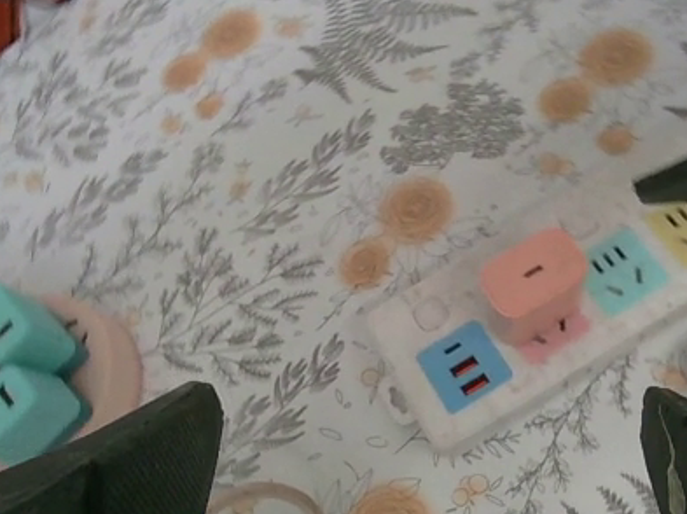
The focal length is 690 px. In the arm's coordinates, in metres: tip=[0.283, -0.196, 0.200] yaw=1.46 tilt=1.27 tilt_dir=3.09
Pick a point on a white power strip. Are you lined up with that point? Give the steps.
White power strip: at (612, 298)
Going straight down, the gripper lands at: (504, 506)
Offset right in the picture ≈ 0.056 m
Offset up in the picture ≈ 0.088 m
Picture right, in the arm's axes = (cos(yaw), sin(yaw)) = (cos(1.46), sin(1.46)) = (0.111, 0.994)
Picture up, in the arm's axes = (-sin(yaw), cos(yaw)) = (-0.994, 0.111)
Move = offset right · picture right + offset up · picture up = 0.056 · (0.111, 0.994) + 0.088 · (-0.994, 0.111) = (-0.081, 0.065) m
Goal = tip + move = (0.283, -0.196) + (-0.081, 0.065) = (0.202, -0.131) m
Distance to move = √((-0.081)² + 0.065²) = 0.104 m
Lined up (within 0.02 m)? 0.104 ≥ 0.02, so no
